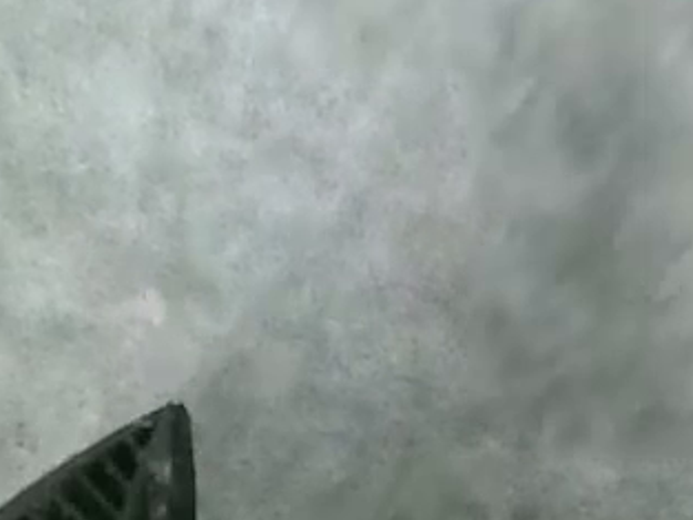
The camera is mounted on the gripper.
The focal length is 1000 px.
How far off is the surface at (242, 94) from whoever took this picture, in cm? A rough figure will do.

14 cm

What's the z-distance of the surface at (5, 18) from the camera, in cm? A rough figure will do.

13 cm

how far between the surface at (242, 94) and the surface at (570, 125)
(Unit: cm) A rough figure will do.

5 cm

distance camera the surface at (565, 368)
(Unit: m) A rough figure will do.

0.15 m

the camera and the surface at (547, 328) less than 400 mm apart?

yep

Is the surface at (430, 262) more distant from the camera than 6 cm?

yep

